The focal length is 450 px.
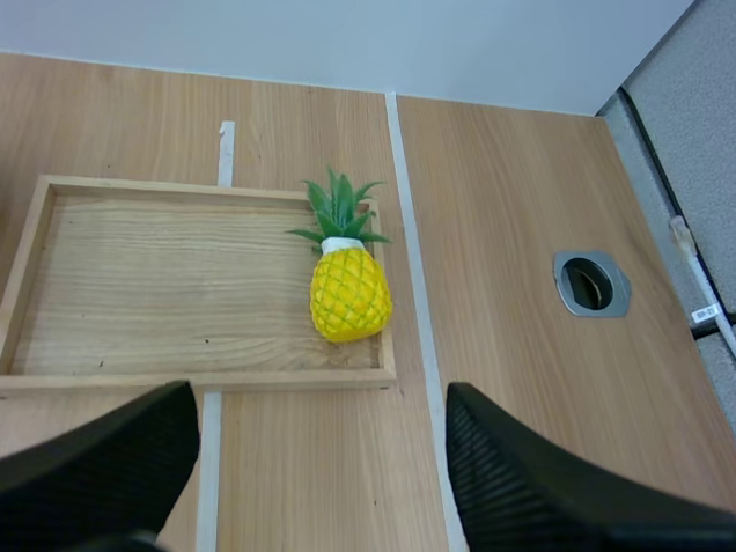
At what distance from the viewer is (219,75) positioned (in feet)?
1.456

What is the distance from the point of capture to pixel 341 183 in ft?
1.069

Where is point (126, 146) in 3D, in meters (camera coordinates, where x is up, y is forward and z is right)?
(0.112, 0.388, -0.209)

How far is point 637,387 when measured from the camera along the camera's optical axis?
1.282 ft

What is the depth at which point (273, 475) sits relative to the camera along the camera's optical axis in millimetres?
301

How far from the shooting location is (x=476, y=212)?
0.437 meters

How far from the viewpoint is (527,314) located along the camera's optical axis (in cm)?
39.9

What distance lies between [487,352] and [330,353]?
13.4 centimetres

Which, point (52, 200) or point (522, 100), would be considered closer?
point (52, 200)

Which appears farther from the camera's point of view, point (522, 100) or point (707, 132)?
point (522, 100)

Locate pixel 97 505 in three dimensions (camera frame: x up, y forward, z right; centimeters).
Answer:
(-4.0, 7.6, -4.7)

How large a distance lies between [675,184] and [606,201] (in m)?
0.065

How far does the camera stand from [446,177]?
1.468ft

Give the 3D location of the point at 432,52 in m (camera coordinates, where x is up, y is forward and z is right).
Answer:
(0.221, 0.442, 0.063)

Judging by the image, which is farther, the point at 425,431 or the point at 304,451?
the point at 425,431

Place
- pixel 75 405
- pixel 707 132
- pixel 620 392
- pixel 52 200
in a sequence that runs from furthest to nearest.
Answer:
pixel 707 132 → pixel 620 392 → pixel 52 200 → pixel 75 405

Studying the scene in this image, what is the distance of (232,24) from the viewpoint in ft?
1.311

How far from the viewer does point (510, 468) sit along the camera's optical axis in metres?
0.074

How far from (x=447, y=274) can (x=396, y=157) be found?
0.132 metres

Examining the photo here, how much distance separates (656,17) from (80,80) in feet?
1.791

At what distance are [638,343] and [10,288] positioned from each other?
50.4 cm

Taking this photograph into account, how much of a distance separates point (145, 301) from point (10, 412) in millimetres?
104

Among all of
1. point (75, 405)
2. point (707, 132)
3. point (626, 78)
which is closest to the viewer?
point (75, 405)
